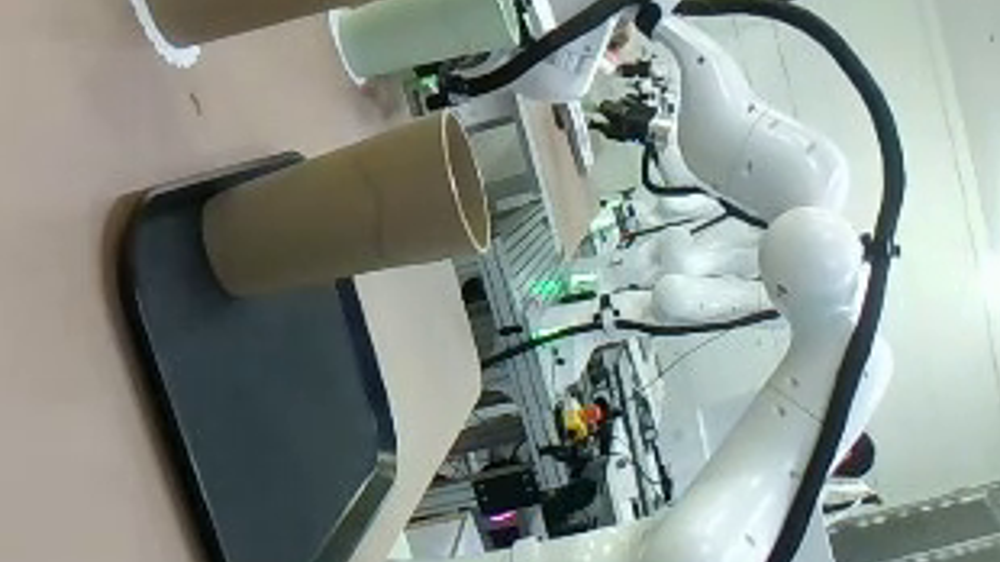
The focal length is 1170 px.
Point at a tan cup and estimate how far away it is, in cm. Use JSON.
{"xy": [395, 198], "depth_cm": 63.7}
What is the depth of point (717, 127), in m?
1.312
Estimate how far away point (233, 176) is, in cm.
70.9
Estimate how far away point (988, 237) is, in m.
5.444
